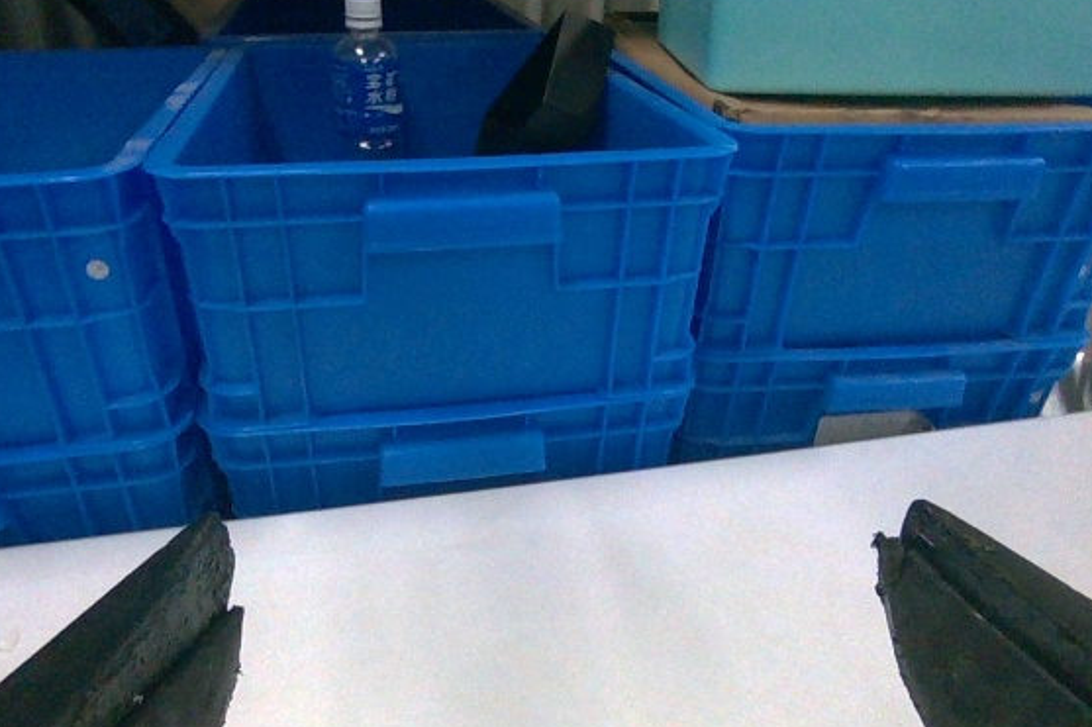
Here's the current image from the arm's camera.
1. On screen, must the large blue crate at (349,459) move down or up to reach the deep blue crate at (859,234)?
Up.
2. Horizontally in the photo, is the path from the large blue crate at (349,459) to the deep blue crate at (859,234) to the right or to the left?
Right.
